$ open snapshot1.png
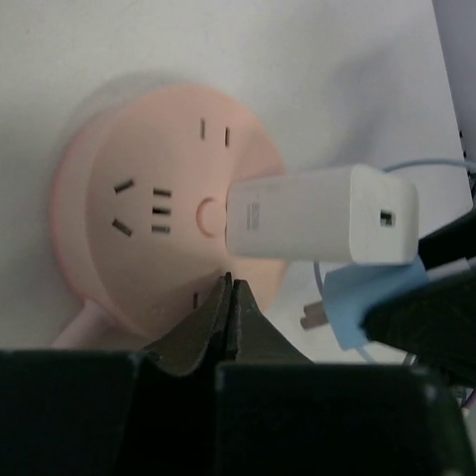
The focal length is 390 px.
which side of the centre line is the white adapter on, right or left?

right

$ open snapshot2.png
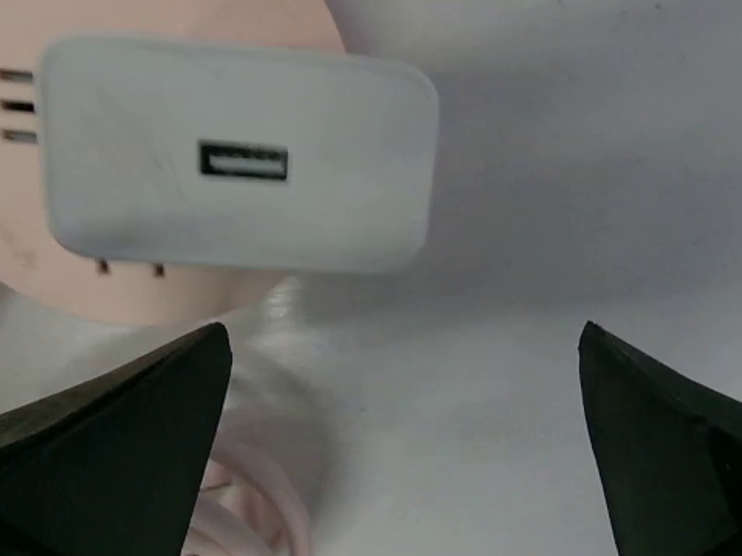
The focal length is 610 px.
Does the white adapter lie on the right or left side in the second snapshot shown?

left

